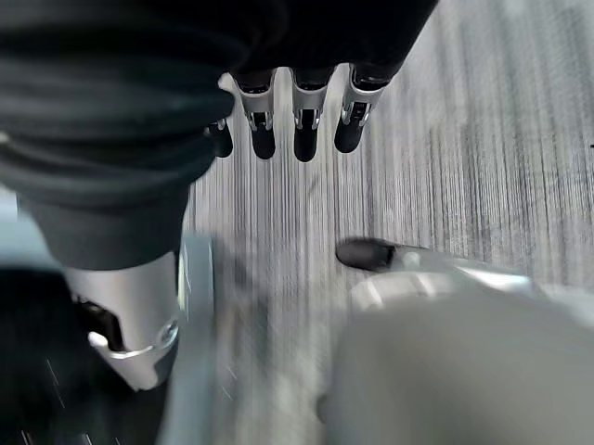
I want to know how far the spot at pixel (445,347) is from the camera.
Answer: around 17.4cm
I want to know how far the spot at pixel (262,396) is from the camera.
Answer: around 62.5cm
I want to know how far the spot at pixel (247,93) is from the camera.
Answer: around 12.8cm
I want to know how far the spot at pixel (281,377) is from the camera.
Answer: around 61.9cm
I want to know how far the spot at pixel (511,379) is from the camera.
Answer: around 15.0cm
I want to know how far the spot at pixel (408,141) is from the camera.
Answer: around 60.6cm
